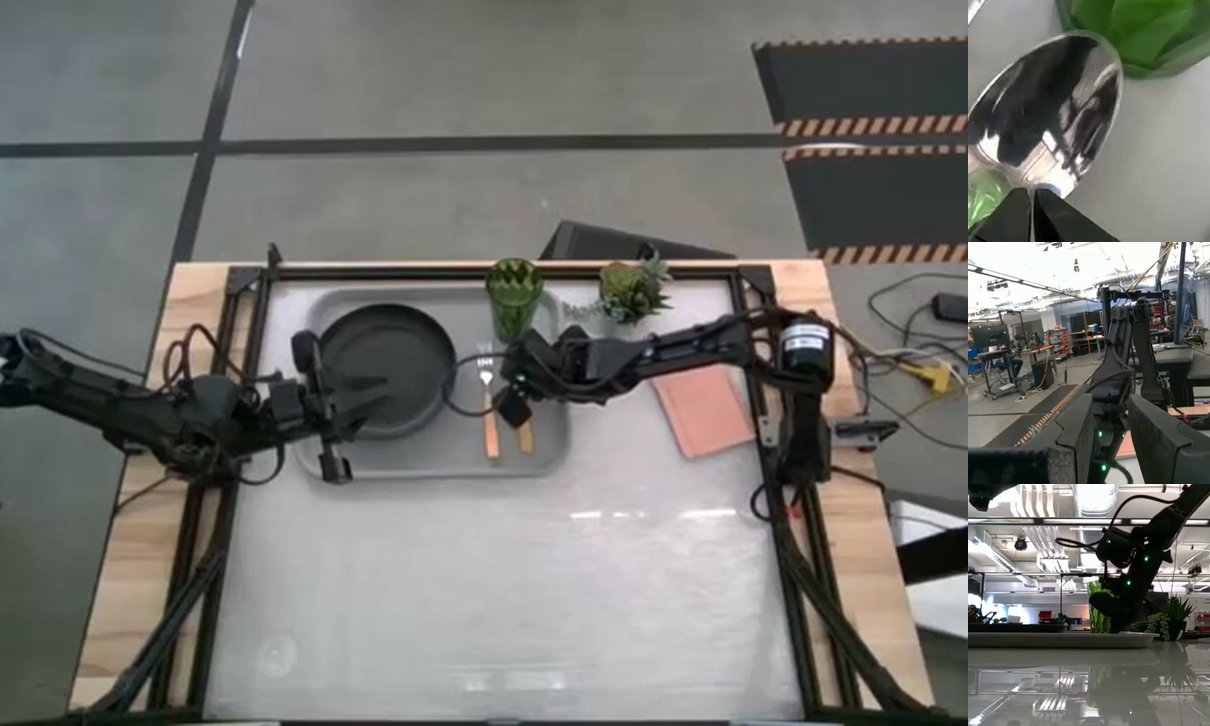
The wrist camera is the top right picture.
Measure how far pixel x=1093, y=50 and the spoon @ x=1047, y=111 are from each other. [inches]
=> 1.0 in
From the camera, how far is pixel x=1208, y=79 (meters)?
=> 0.160 m
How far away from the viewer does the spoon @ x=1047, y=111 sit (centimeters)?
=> 12.6 cm
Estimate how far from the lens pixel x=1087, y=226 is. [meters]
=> 0.081 m
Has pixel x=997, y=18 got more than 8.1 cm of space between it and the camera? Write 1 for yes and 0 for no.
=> 1
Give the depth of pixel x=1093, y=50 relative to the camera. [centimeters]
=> 13.3 cm
